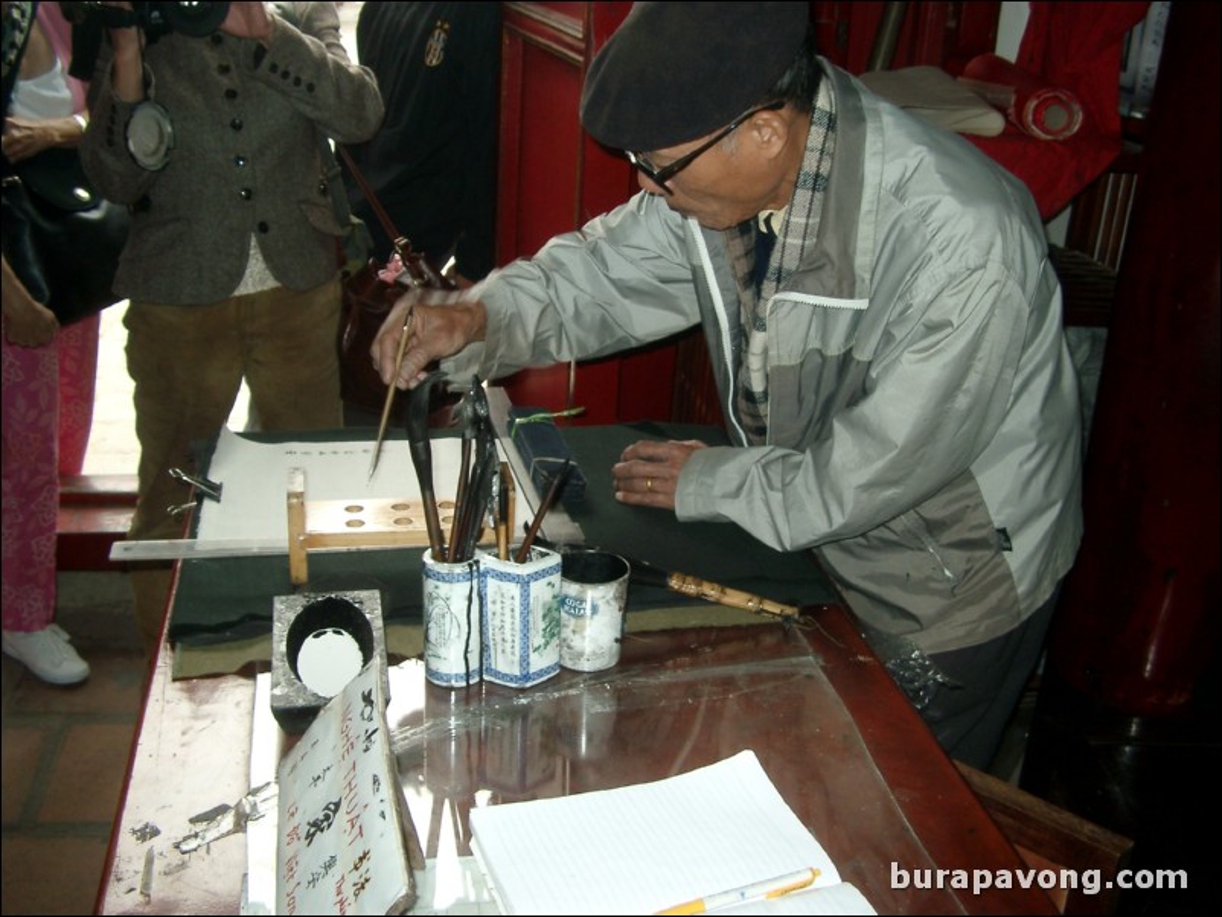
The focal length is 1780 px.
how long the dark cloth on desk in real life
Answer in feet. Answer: approximately 2.3 feet
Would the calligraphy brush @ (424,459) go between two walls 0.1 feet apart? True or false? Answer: true
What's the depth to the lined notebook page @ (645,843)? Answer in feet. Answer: approximately 5.0 feet
